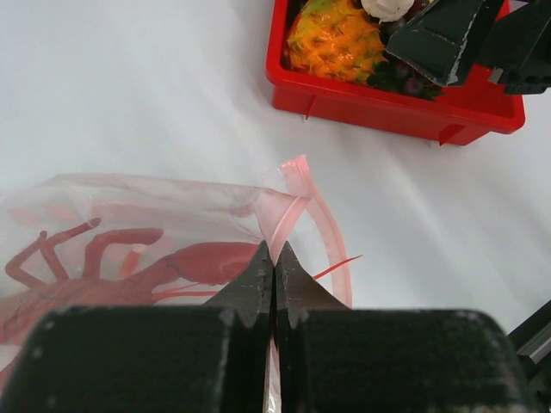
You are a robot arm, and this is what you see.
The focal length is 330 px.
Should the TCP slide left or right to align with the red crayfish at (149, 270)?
Left
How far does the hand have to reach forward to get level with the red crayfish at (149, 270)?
7.0 centimetres
